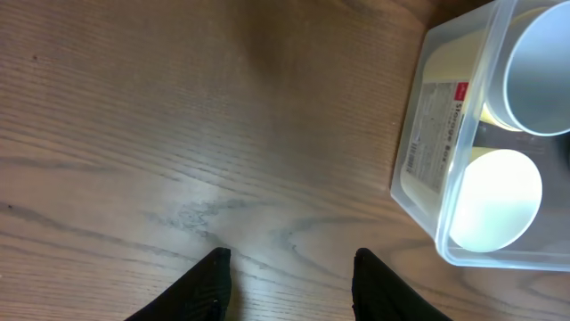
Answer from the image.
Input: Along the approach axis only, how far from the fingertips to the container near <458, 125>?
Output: 103 mm or so.
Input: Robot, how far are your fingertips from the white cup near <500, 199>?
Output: Approximately 187 mm.
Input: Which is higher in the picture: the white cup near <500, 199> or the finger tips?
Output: In the picture, the white cup near <500, 199> appears higher than the finger tips.
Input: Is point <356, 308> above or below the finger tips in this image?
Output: In the image, point <356, 308> is below the finger tips.
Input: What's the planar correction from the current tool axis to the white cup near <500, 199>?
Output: Go 152 mm right and 40 mm down.
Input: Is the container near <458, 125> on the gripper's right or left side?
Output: I'm going with right.
